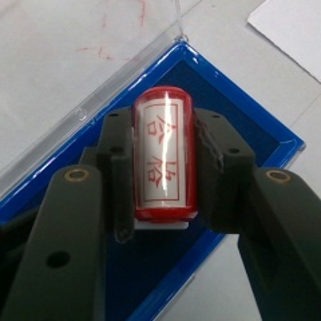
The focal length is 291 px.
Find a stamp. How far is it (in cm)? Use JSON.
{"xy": [164, 155], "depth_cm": 10.2}
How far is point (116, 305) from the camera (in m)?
0.122
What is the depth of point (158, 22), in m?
0.175
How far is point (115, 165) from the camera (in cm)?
8.4
